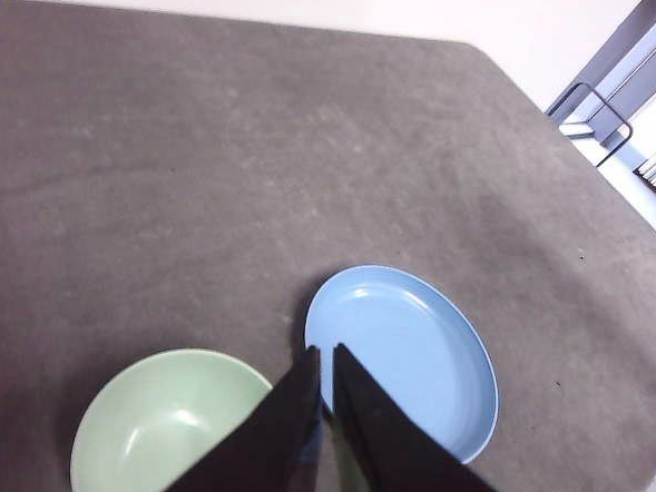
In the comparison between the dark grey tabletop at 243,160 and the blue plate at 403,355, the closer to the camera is the blue plate.
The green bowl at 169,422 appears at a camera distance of 369 mm.
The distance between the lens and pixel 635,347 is 667 mm.
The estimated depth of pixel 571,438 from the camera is 524 mm.
